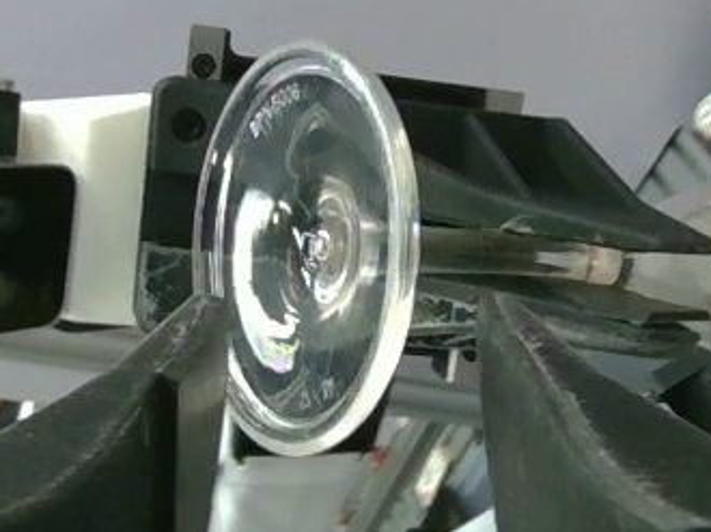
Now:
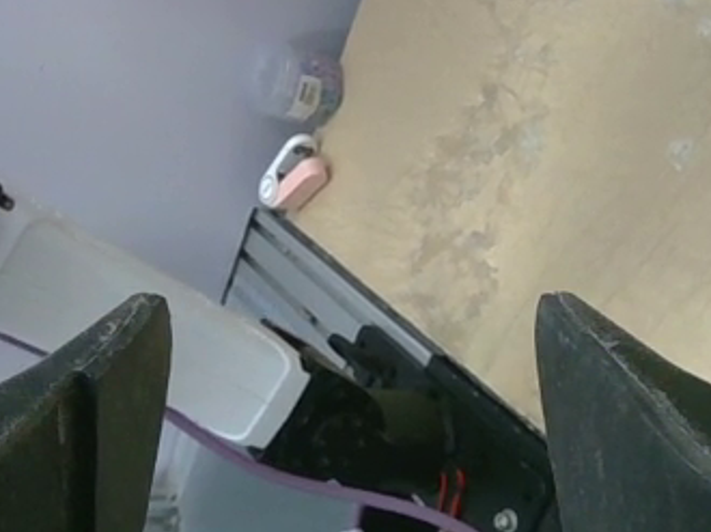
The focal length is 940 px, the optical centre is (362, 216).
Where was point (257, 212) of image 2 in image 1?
[681, 132]
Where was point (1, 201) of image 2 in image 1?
moved
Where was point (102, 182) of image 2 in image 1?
[530, 82]
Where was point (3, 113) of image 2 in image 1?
[448, 0]
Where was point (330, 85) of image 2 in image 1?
out of view
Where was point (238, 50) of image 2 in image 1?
out of view
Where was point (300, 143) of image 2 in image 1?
out of view
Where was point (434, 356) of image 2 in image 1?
out of view
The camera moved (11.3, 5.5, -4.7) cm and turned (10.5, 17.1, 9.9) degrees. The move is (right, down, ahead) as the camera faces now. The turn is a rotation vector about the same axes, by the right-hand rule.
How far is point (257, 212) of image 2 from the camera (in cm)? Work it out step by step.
In image 1: (681, 132)
Lens distortion: small
Corrected for the turn = (681, 132) rotated by (-10.5, -17.1, -9.9) degrees = (386, 278)
Shift in x = 386 − 257 = 129 px
Pixels from centre = 386 − 362 = 24 px
Depth = (focal length × move right − pixels from centre × move ahead) ÷ shift = (940 × 11.3 − 24 × (-4.7)) ÷ 129 = (10622 − (-112.8)) ÷ 129 = 10734.8 ÷ 129 = 83.2 cm
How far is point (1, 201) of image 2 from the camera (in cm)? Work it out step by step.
In image 1: it moved, so can't triangulate
Depth by eye ≈ 38.7 cm
